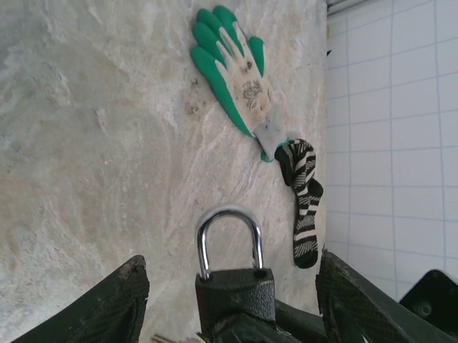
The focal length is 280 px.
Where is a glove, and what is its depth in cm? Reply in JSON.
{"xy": [230, 61], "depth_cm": 34.1}
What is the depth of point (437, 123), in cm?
55.1
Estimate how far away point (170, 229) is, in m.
0.300
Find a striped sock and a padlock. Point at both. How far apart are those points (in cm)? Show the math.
Striped sock: at (295, 156), depth ≈ 48.5 cm
Padlock: at (226, 293), depth ≈ 10.9 cm
Offset across the image ≈ 13.8 cm
Depth offset = 48.5 - 10.9 = 37.6 cm
Straight-line distance = √(offset across the image² + depth offset²) = √(13.8² + 37.6²) = 40.1 cm
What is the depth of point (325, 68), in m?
0.622
